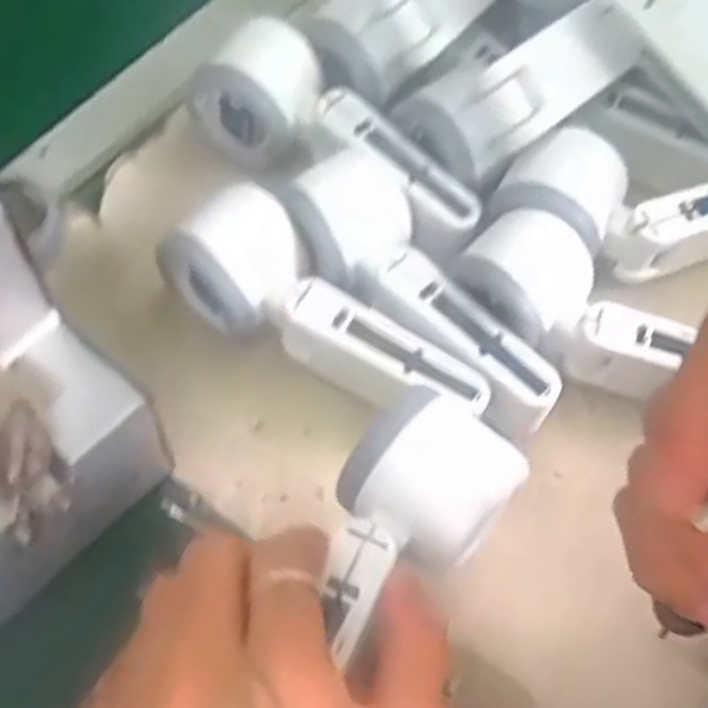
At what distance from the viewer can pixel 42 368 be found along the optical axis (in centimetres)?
34.7

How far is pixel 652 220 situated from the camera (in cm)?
43.7

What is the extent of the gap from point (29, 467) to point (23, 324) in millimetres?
66

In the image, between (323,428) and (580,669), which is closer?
(580,669)

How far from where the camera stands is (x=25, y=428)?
1.077 feet

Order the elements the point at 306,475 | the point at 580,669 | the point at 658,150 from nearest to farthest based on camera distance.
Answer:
the point at 580,669 < the point at 306,475 < the point at 658,150

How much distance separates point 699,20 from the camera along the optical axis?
44.1 cm

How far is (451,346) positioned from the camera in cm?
40.4

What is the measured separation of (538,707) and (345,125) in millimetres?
291

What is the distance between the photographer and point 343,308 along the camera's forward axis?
0.409m

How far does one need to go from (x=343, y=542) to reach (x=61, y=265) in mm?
245

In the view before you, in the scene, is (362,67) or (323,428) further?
(362,67)

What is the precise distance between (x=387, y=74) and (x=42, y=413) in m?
0.254

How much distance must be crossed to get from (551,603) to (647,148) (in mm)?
238

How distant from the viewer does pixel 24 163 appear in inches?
19.28

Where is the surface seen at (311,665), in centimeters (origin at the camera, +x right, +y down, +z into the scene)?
(-1.2, 8.7, 23.7)

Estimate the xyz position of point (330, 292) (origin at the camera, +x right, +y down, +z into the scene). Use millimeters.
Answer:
(-11, -26, 414)

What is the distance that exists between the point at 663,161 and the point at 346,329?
19.7 centimetres

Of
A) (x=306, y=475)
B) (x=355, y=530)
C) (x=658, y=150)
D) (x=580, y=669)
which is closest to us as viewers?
(x=355, y=530)

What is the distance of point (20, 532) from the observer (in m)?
0.331

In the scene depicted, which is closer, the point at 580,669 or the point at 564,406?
the point at 580,669

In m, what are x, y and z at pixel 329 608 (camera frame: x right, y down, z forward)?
(-0.008, 0.084, 0.285)

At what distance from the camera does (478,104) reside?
444 millimetres
